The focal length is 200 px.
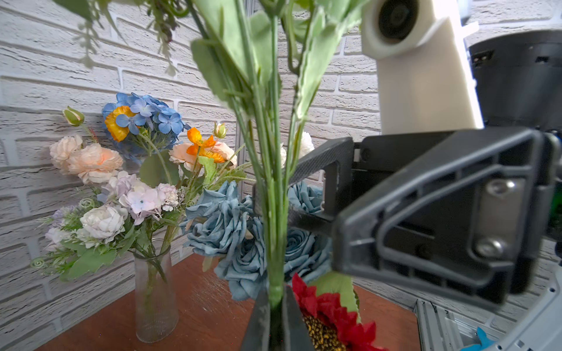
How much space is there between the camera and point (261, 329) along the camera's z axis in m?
0.067

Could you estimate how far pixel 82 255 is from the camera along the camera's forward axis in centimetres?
30.1

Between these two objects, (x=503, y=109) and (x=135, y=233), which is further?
(x=135, y=233)

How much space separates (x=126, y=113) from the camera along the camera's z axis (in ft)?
1.264

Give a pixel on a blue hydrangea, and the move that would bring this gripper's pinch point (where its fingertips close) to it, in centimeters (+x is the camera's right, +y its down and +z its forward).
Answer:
(145, 115), offset (-25.2, -17.4, 28.9)

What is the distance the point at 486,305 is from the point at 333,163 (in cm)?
9.2

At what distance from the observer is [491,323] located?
541mm

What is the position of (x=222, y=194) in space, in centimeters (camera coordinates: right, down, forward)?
(-7.1, 1.4, 26.2)

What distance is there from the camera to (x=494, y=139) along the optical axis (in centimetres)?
7.2

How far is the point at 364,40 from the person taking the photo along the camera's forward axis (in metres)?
0.114

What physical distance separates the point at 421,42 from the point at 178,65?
2.024 feet

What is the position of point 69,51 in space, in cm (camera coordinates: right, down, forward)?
(-38.6, -23.2, 37.0)

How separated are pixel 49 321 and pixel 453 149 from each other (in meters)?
0.733

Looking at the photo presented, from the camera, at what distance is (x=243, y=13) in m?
0.067

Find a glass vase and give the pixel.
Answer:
(155, 303)

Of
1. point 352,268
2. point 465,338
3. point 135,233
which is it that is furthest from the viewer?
point 465,338

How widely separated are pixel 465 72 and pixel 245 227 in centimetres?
18.8

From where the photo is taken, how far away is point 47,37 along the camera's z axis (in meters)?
0.344

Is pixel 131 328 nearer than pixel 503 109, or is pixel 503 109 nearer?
pixel 503 109
